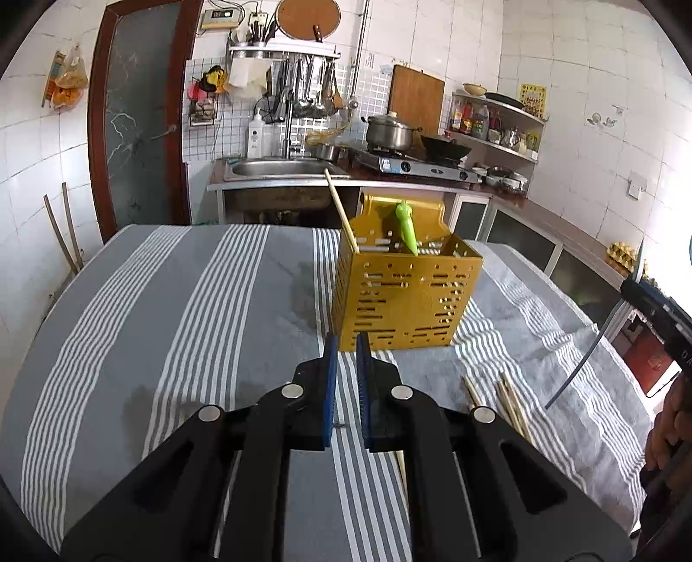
what depth is pixel <164, 362> at
(in centimetres) A rough figure will do. Don't use digits.
=> Twenty-four centimetres.
How much more distant from the viewpoint is pixel <132, 151> than pixel <270, 257>? (in centimetres) A rough figure will do. Don't use digits.
=> Fifty-six centimetres.
At what distance from the camera does pixel <200, 141> appear? (in centimetres) A rough figure will do. Don't use digits.
=> One hundred sixteen centimetres.
How far do you reckon pixel <270, 257> is from pixel <251, 133>? (in centimetres) A rough figure will do. Don't use digits.
=> One hundred ten centimetres.
how far between pixel <377, 261> and pixel <200, 141>
(in centimetres) A rough figure will do. Don't use digits.
=> One hundred forty-one centimetres.
Need depth of pixel <375, 337> from the camera. (in centimetres) A rough figure will do. Don't use digits.
=> Thirty centimetres.
Estimate the camera's range to pixel <377, 261>. (in centimetres) A rough figure will do. Don't use digits.
=> Twenty-five centimetres.
depth from camera for pixel <251, 133>
(in centimetres) A rough figure will do. Don't use digits.
=> One hundred nineteen centimetres.
